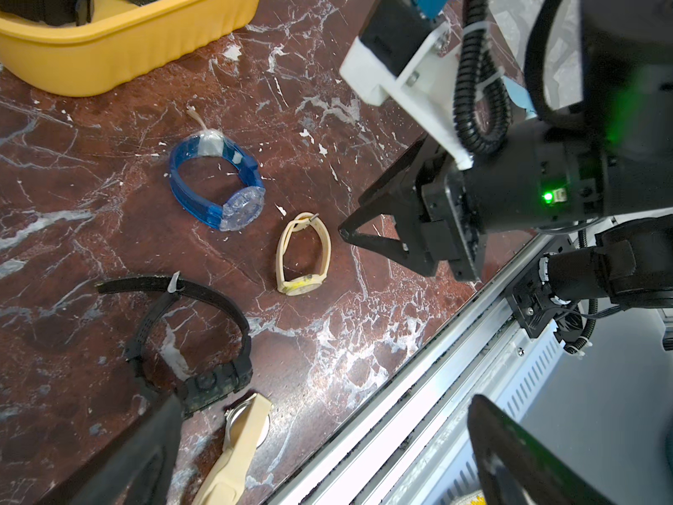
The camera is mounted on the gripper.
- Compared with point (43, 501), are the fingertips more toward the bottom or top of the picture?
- top
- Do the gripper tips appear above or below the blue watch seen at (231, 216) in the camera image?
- below
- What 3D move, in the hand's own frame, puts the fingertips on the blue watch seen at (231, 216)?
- 7.0 centimetres to the left, then 1.4 centimetres up, then 13.6 centimetres forward
